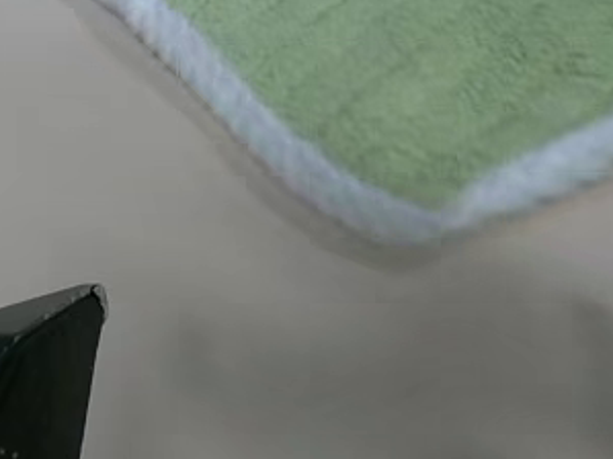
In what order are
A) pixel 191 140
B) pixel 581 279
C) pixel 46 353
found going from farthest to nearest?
1. pixel 191 140
2. pixel 581 279
3. pixel 46 353

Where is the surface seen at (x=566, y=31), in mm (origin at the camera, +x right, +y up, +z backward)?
(49, 37, -156)

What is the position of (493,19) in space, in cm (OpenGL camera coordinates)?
(3.7, 4.1, -16.2)

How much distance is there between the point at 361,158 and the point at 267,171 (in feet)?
0.063

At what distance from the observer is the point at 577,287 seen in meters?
0.132

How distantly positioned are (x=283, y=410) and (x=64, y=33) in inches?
4.49

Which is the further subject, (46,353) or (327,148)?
(327,148)

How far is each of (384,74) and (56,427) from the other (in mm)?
104

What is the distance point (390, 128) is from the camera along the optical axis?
0.158 m

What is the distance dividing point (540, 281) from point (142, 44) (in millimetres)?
107

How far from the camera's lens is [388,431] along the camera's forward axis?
12.9 cm

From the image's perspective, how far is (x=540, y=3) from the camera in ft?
0.527

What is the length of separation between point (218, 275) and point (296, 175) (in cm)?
2.5

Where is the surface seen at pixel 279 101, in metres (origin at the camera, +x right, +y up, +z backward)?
(-0.006, 0.026, -0.168)

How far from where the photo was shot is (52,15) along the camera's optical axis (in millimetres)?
203

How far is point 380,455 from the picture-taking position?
127mm

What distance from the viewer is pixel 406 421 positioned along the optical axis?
0.129 meters

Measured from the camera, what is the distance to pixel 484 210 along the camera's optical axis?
144 mm

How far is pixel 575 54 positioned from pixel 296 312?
71 mm

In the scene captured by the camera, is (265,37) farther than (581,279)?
Yes

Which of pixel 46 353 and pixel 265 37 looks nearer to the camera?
pixel 46 353

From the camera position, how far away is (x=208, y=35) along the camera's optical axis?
7.21 inches

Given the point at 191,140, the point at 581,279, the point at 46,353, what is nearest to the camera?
the point at 46,353
